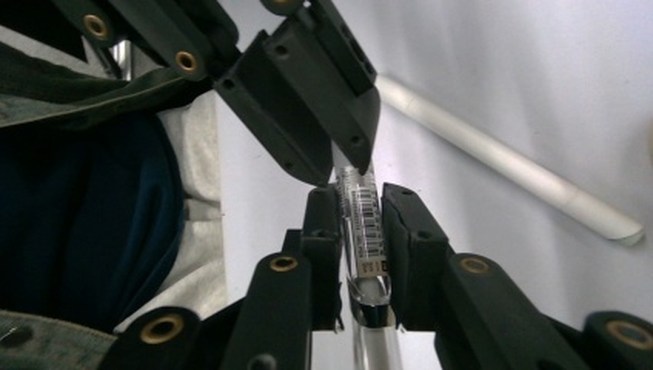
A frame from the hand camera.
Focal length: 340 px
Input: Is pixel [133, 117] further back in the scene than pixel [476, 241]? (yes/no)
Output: Yes.
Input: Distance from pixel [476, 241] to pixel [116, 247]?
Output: Close to 326 mm.
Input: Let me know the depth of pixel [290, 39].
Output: Somewhere near 68 mm.
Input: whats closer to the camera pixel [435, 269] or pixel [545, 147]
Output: Looks like pixel [435, 269].
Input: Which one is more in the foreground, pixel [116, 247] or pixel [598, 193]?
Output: That's pixel [598, 193].
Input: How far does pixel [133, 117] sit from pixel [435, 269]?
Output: That's roughly 414 mm.
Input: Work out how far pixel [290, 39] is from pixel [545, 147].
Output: 153 mm or so.
